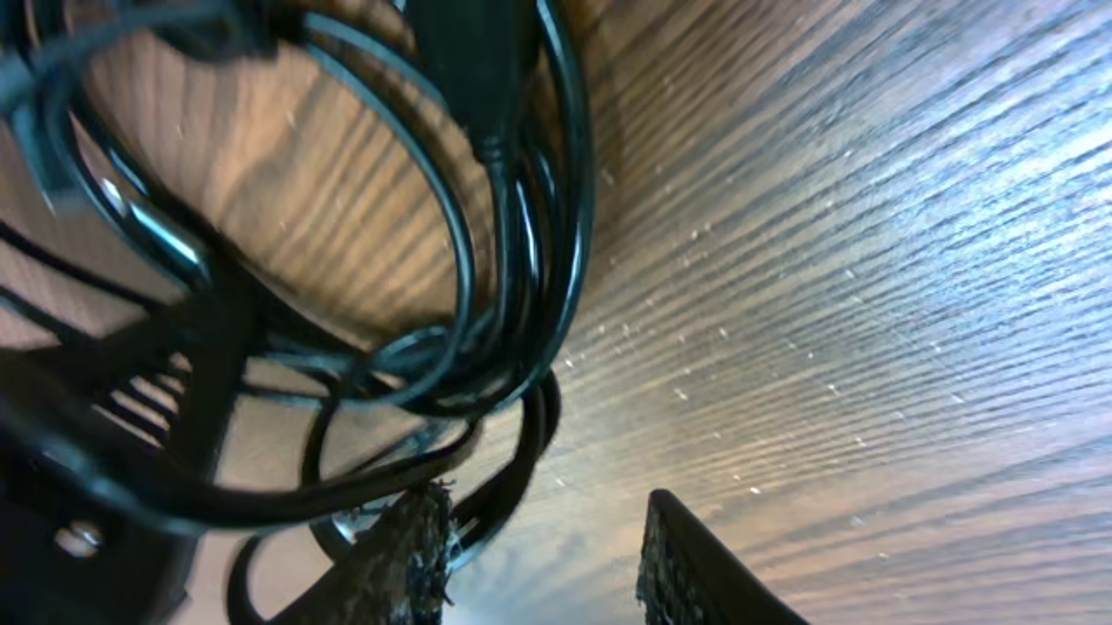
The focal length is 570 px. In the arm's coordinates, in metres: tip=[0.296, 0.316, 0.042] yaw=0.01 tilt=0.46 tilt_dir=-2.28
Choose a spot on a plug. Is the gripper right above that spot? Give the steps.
Plug: at (476, 35)
Where the gripper would land: (622, 316)
Offset right in the picture ≈ -0.022 m
Offset up in the picture ≈ 0.064 m
Picture right, in the arm's axes = (cos(yaw), sin(yaw)) = (cos(0.01), sin(0.01)) = (1.000, 0.010)
Picture up, in the arm's axes = (-sin(yaw), cos(yaw)) = (-0.010, 1.000)
Move = offset right × picture right + offset up × picture up = -0.022 × (1.000, 0.010) + 0.064 × (-0.010, 1.000) = (-0.023, 0.064) m
New position = tip + move = (0.296, 0.316) + (-0.023, 0.064) = (0.273, 0.380) m
Length of the move = √((-0.023)² + 0.064²) = 0.068 m
Lined up (within 0.02 m)? 0.068 ≥ 0.02, so no
